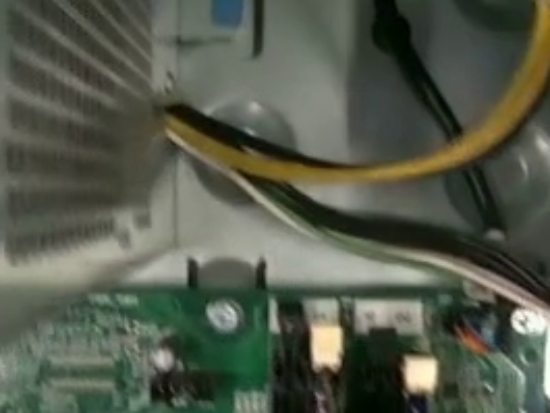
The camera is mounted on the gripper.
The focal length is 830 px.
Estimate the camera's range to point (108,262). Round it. 0.13 m
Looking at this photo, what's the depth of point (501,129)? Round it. 0.15 m
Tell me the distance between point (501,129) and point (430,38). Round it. 0.07 m
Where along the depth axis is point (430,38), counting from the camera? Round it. 0.21 m
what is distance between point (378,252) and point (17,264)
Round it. 0.13 m
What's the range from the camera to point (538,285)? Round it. 0.19 m
